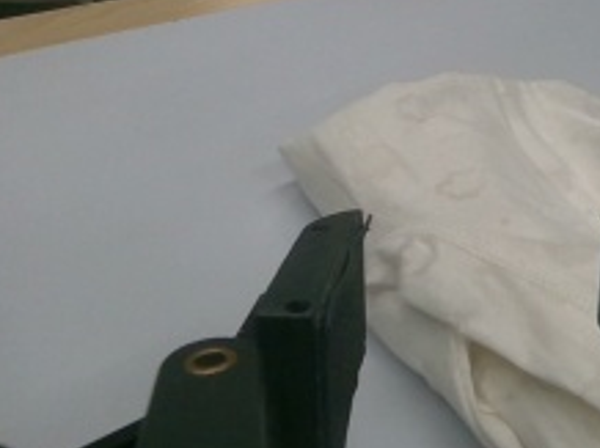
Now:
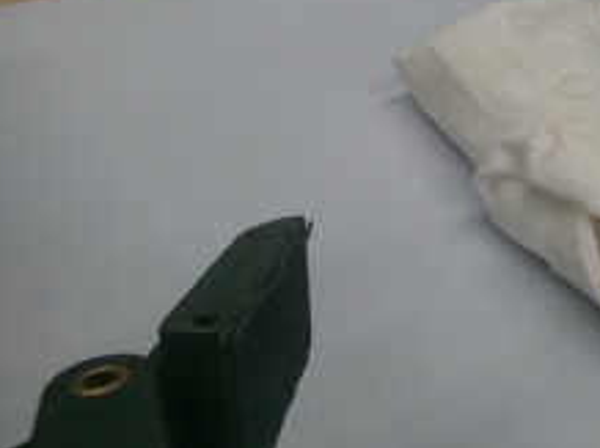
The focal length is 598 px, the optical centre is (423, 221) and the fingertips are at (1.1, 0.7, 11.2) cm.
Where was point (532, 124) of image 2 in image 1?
[409, 232]
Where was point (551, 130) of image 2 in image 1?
[427, 240]
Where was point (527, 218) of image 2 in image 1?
[405, 332]
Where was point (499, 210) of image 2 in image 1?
[379, 320]
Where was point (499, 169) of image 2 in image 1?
[376, 280]
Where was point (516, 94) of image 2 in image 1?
[396, 194]
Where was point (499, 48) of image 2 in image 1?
[383, 141]
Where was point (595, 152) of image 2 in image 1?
[470, 265]
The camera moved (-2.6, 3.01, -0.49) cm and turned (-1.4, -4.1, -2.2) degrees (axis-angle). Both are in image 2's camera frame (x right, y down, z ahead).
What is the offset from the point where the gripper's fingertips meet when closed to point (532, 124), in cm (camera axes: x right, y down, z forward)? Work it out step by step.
Match in image 1: (409, 232)
Lens distortion: small
Corrected for the turn = (409, 232) rotated by (1.4, 4.1, 2.2) degrees = (452, 218)
Shift in y = 218 - 124 = 94 px
Pixels from centre = 218 - 221 = -3 px
Depth = (focal length * move down - pixels from centre * move ahead) / shift = (598 * 3.01 - (-3) * (-0.49)) / 94 = (1799.98 - 1.47) / 94 = 1798.51 / 94 = 19.1 cm
Right of the camera = (x - centre x) * depth / focal length = (532 - 423) * 19.1 / 598 = 3.5 cm
Down from the camera = (y - centre y) * depth / focal length = (124 - 221) * 19.1 / 598 = -3.1 cm
Offset = (right, down, depth) - fingertips = (3.5, -3.1, 19.1) - (1.1, 0.7, 11.2) = (2.4, -3.8, 7.9) cm
If I closed now, would that point be between the fingertips? no
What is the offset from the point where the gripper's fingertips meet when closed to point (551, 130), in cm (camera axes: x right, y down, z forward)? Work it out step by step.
Match in image 1: (427, 240)
Lens distortion: small
Corrected for the turn = (427, 240) rotated by (1.4, 4.1, 2.2) degrees = (469, 226)
Shift in y = 226 - 130 = 96 px
Pixels from centre = 226 - 221 = 5 px
Depth = (focal length * move down - pixels from centre * move ahead) / shift = (598 * 3.01 - 5 * (-0.49)) / 96 = (1799.98 - (-2.45)) / 96 = 1802.43 / 96 = 18.8 cm
Right of the camera = (x - centre x) * depth / focal length = (551 - 423) * 18.8 / 598 = 4.0 cm
Down from the camera = (y - centre y) * depth / focal length = (130 - 221) * 18.8 / 598 = -2.9 cm
Offset = (right, down, depth) - fingertips = (4.0, -2.9, 18.8) - (1.1, 0.7, 11.2) = (2.9, -3.6, 7.6) cm
If I closed now, would that point be between the fingertips? no
